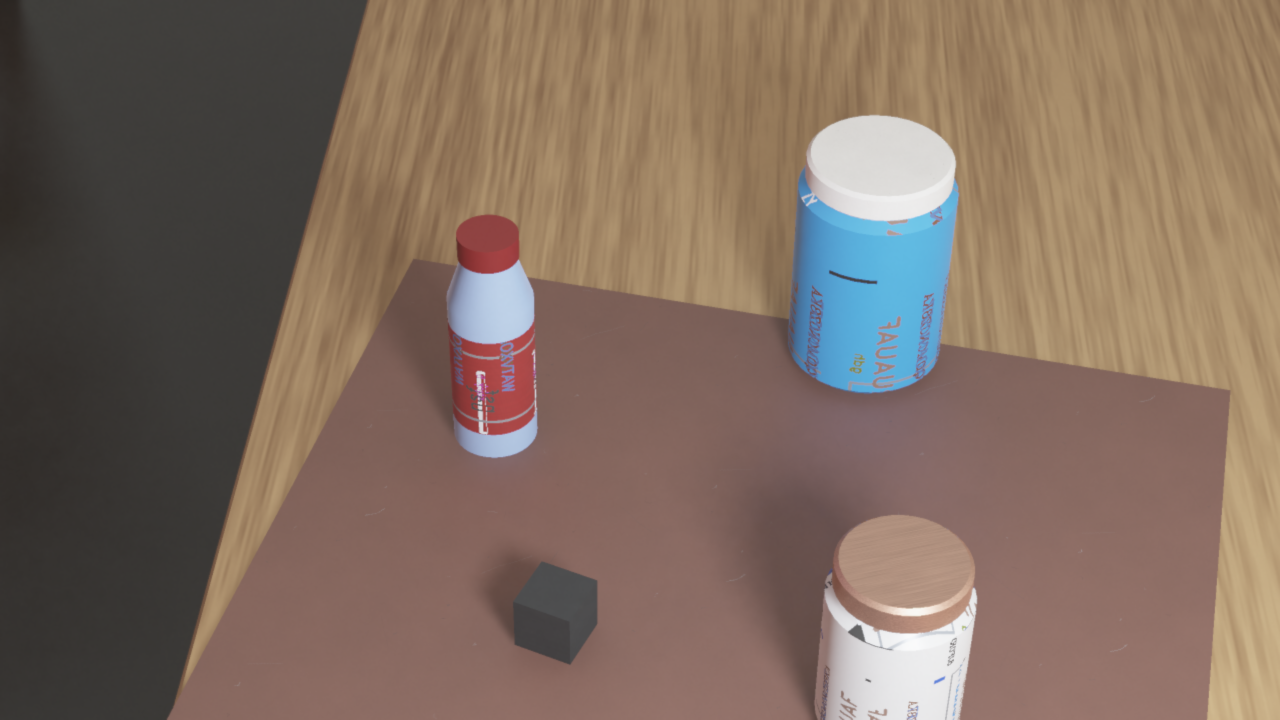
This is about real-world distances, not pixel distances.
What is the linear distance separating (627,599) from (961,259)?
32.6cm

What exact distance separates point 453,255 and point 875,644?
0.426 metres

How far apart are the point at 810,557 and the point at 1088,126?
418 millimetres

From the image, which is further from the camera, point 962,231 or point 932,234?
point 962,231

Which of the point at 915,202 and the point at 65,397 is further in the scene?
the point at 65,397

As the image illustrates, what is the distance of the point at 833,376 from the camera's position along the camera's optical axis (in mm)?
1166

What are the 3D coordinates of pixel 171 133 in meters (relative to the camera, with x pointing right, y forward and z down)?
(-0.503, 2.419, -0.243)

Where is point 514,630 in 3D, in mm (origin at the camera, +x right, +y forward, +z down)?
(-57, 1031, 124)

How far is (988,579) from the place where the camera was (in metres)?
1.073

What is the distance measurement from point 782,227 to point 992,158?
0.481 ft

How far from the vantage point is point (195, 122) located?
2435 millimetres

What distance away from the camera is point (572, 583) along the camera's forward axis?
40.49 inches

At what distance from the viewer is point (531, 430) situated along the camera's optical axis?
3.736ft

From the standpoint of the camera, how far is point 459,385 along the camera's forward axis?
43.86 inches

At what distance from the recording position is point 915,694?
0.950 metres

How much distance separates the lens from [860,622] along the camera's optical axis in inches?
36.93

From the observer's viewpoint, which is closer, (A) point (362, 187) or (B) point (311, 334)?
(B) point (311, 334)

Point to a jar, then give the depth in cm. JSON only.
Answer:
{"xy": [872, 253], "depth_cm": 110.9}
